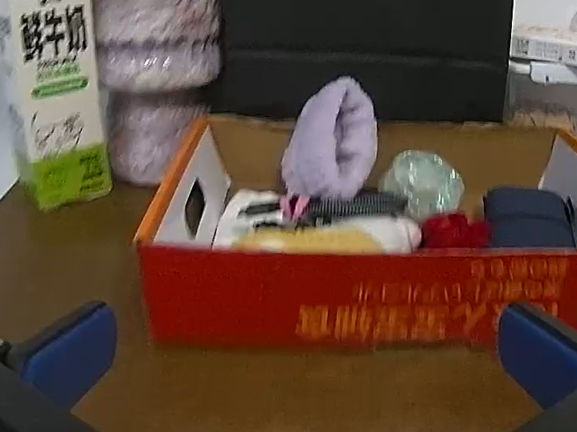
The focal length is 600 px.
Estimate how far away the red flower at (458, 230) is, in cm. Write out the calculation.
Physical span ≈ 4.8 cm
Opposite edges: (420, 230), (488, 230)
Span in pixels = 488 - 420 = 68 px
Depth = focal length × physical span / span in pixels = 600 × 4.8 / 68 = 42.4 cm
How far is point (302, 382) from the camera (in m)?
0.311
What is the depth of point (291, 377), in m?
0.314
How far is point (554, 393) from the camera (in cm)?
10.6
